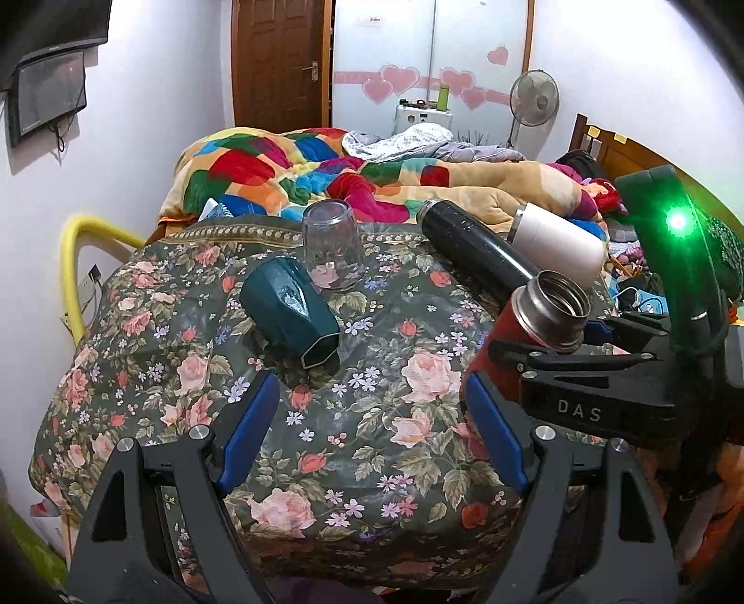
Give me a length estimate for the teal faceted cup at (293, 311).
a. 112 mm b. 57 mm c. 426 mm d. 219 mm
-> a. 112 mm
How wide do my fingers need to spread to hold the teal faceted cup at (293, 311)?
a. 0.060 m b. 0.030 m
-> a. 0.060 m
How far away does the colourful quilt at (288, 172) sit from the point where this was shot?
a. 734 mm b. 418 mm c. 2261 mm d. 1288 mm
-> a. 734 mm
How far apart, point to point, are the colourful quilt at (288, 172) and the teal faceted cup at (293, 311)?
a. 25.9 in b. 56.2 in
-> a. 25.9 in
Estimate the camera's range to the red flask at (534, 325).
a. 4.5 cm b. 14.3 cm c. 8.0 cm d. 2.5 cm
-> b. 14.3 cm
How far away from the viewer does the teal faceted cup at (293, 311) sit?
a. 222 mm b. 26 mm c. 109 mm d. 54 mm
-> a. 222 mm
